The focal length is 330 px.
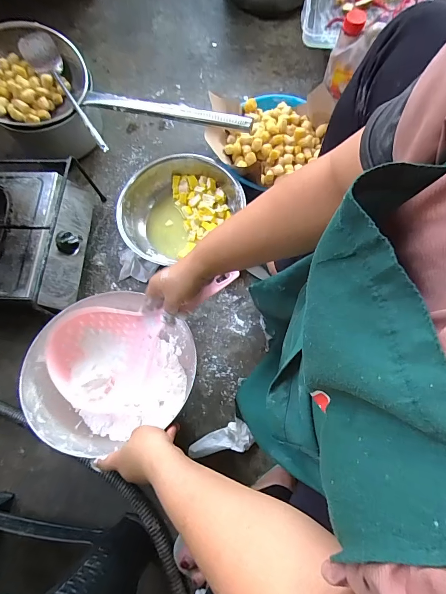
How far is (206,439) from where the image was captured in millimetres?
615

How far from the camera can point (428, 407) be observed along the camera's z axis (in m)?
0.141

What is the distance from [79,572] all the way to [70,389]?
0.804 ft

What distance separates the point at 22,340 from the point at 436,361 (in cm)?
76.0

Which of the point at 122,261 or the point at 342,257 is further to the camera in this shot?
the point at 122,261

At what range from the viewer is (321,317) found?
0.706 feet

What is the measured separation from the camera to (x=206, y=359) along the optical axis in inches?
26.22

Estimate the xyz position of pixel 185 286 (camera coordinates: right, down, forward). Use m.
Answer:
(-0.052, -0.014, 0.458)

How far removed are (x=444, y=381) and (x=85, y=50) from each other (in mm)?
1186

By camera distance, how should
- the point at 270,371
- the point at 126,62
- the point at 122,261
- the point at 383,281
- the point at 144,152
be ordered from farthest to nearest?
the point at 126,62 > the point at 144,152 > the point at 122,261 > the point at 270,371 > the point at 383,281

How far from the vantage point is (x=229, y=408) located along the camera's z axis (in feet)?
2.084

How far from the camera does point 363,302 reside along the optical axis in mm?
186

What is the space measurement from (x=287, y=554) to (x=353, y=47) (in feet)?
2.848

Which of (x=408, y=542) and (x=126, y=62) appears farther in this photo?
(x=126, y=62)

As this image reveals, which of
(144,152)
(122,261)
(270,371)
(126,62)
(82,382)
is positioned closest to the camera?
(82,382)

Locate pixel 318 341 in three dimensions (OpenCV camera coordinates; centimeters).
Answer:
(6.1, 2.9, 21.4)

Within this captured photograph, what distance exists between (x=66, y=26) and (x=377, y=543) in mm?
1351

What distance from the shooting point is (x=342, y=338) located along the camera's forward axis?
0.193m

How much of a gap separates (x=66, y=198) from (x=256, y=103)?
495mm

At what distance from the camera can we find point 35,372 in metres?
0.557

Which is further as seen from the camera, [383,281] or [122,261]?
[122,261]

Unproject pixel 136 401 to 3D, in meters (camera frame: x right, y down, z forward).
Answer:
(-0.158, 0.192, 0.611)

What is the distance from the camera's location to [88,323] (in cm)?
55.8
